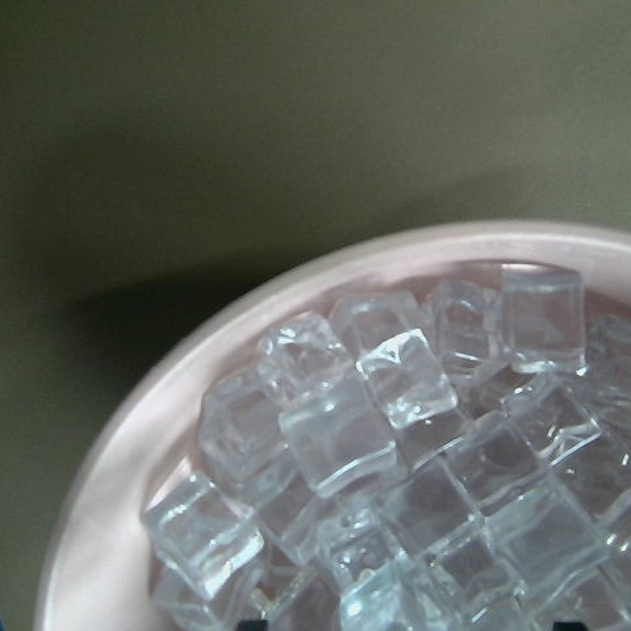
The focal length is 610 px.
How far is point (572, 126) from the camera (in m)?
0.206
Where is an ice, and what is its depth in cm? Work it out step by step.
Location: (204, 535)
Edge pixels: (168, 494), (237, 568)
Span in pixels = sqrt((237 - 168)**2 + (568 - 494)**2) = 101 px
Real span ~ 3.0 cm
Depth = focal length * real span / span in pixels = 610 * 3.0 / 101 = 18.1 cm
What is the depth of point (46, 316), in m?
0.220
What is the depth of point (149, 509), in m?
0.167
